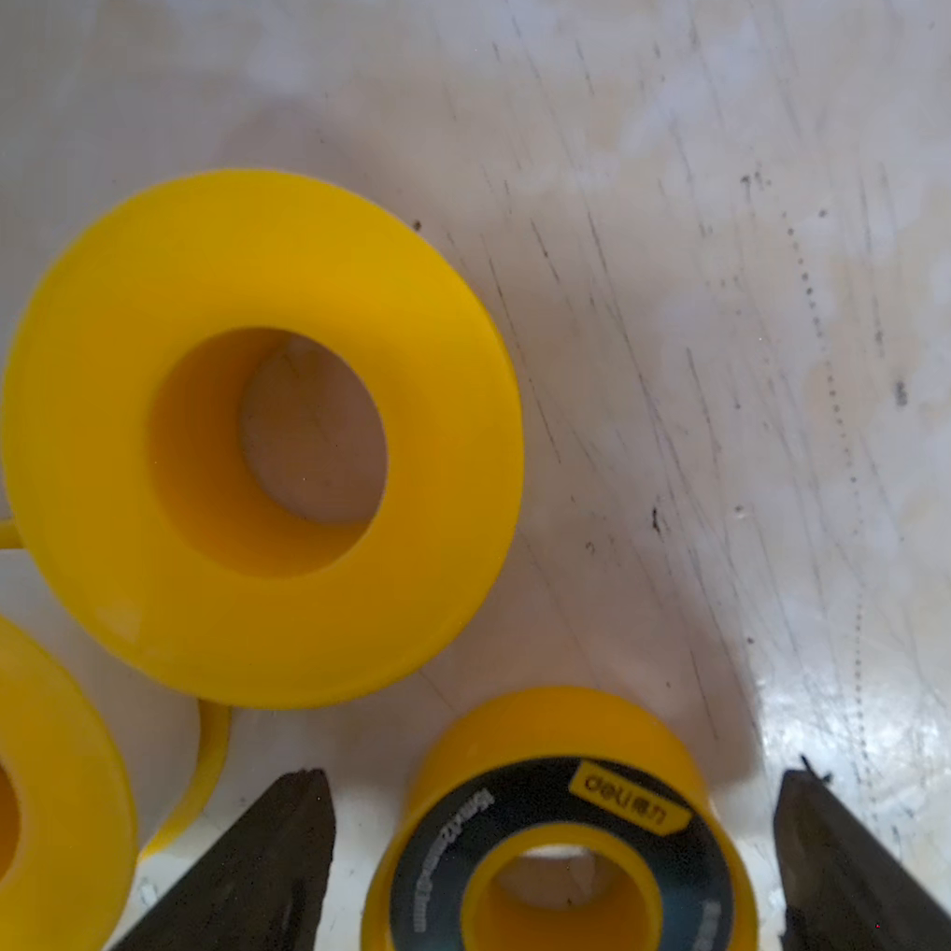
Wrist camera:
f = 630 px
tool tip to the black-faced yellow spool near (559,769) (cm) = 1.8
